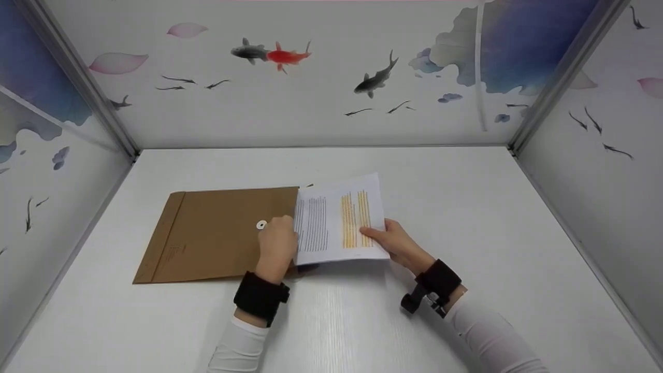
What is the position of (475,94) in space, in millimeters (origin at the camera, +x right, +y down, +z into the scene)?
(418, -255, 770)

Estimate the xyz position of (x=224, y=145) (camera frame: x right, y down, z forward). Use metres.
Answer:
(-0.308, -0.122, 0.830)

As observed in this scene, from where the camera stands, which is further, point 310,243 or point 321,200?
point 321,200

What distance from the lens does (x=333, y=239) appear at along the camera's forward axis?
58.2 cm

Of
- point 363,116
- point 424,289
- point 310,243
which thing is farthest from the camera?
point 363,116

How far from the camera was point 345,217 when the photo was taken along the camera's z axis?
61.0cm

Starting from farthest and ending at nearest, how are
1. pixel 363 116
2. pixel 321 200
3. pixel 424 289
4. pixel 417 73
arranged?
pixel 363 116 → pixel 417 73 → pixel 321 200 → pixel 424 289

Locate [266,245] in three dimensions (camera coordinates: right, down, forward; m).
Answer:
(-0.104, 0.103, 0.473)

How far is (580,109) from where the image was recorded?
693mm

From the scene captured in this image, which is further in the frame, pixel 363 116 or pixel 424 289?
pixel 363 116

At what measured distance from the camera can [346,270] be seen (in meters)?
0.577

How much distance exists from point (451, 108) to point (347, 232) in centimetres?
49.9

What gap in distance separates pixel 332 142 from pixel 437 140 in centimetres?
33.3

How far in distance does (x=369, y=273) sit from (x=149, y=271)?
0.455 meters

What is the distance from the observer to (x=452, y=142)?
874 mm

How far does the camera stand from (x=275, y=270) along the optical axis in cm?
44.3

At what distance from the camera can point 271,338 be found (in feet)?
1.626

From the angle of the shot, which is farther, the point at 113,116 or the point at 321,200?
the point at 113,116

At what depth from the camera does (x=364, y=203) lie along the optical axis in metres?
0.609

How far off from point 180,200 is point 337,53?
535mm

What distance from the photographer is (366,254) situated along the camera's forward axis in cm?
53.1

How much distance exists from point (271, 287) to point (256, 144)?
0.497 m

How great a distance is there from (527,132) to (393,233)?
611 millimetres
